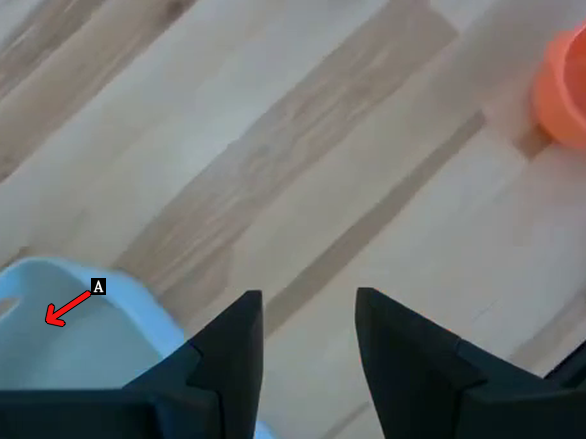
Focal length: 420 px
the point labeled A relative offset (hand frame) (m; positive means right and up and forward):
[-0.155, -0.089, +0.138]
